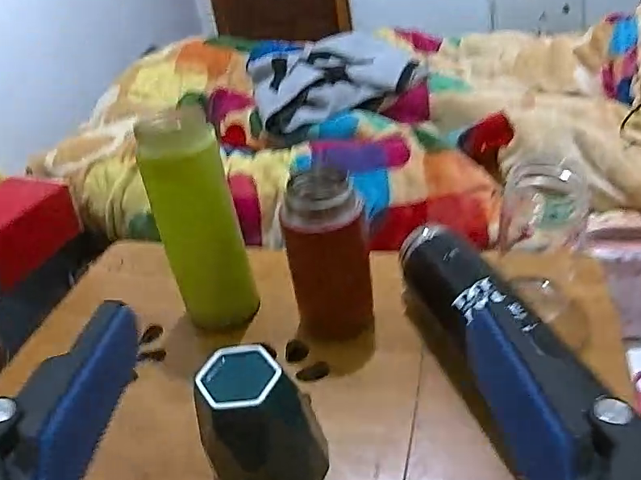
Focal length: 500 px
Sweeping your gaze up the frame from its lower edge, which would you notice first, the green bottle at [178, 153] or the dark green hexagonal cup at [259, 429]? -> the dark green hexagonal cup
With two side-by-side cameras at this spot, which would have the smaller pixel offset between views: the dark green hexagonal cup at [259, 429] or the green bottle at [178, 153]? -> the green bottle
Compared with the dark green hexagonal cup at [259, 429], does the green bottle at [178, 153] need the focus ring turned more toward infinity? -> yes
After applying np.flipud to the image, which would appear higher, the dark green hexagonal cup at [259, 429] or the green bottle at [178, 153]? -> the dark green hexagonal cup
